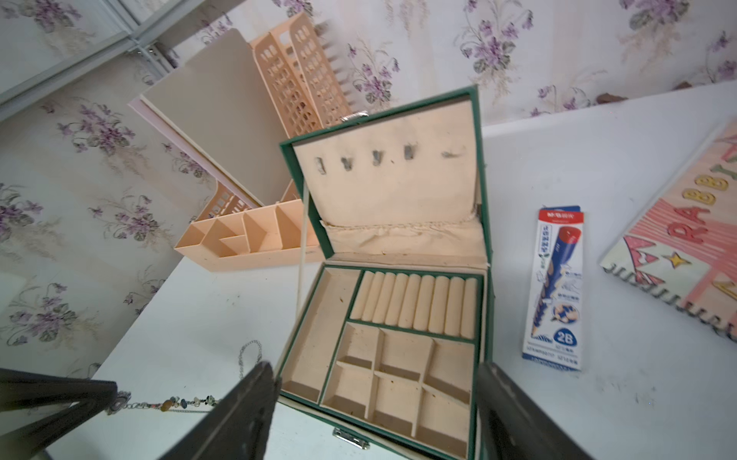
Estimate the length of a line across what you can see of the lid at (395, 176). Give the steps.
Actual size ≈ 17.2 cm
Edges: (377, 114), (421, 264)
Size in pixels = √((421 - 377)² + (264 - 114)²) = 156 px
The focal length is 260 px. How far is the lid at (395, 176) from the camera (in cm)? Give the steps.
Depth = focal length · actual size / size in pixels = 260 · 17.2 / 156 = 28.7 cm
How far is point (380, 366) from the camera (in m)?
0.278
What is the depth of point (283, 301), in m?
0.450
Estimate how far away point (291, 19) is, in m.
0.468
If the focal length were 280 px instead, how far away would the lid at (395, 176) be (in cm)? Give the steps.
Depth = focal length · actual size / size in pixels = 280 · 17.2 / 156 = 30.9 cm
